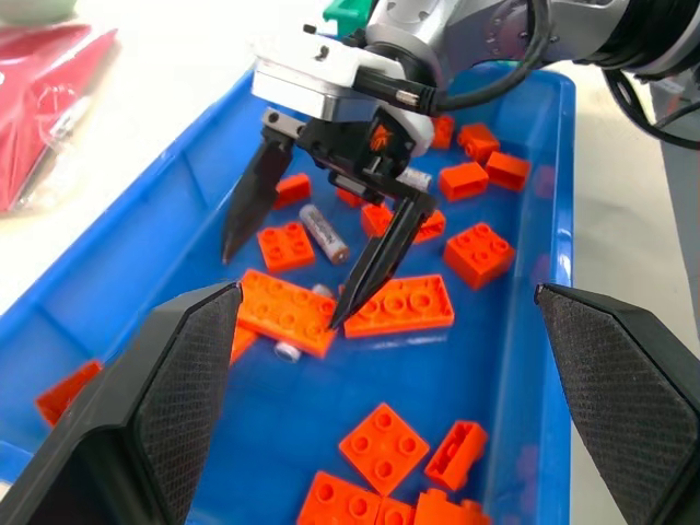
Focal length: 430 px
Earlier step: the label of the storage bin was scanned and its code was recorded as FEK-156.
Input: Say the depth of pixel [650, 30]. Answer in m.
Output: 0.212
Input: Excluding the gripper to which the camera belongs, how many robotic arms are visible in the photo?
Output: One
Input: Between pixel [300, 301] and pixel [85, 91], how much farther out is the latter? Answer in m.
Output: 0.178
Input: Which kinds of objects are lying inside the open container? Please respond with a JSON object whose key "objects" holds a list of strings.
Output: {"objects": ["orange-red toy bricks", "small grey cylinders resembling batteries"]}
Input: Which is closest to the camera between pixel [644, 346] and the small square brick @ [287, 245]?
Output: pixel [644, 346]
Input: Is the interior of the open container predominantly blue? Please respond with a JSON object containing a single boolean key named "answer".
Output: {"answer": true}
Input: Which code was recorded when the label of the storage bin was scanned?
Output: FEK-156
